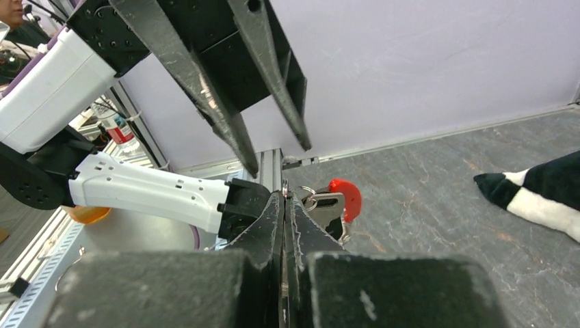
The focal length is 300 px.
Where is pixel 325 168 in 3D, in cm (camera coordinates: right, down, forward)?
(8.0, 0.8, 64.9)

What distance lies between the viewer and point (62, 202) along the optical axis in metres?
0.37

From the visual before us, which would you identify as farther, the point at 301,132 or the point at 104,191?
the point at 104,191

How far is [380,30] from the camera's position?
0.58m

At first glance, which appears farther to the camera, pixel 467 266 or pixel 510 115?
pixel 510 115

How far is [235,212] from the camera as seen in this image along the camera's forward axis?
1.264 feet

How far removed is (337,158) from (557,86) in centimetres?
52.4

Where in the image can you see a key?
(327,207)

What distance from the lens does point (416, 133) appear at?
726 mm

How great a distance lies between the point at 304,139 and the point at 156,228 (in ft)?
1.82

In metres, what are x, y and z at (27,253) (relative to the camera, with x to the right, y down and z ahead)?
(-0.567, 0.193, 0.635)

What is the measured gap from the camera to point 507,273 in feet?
1.29

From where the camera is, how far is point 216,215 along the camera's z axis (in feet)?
1.28

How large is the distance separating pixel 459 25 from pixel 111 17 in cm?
61.2

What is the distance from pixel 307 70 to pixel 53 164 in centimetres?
46.7

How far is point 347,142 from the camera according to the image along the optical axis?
28.91 inches

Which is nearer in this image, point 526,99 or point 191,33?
point 191,33

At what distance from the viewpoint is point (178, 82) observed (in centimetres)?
16.2
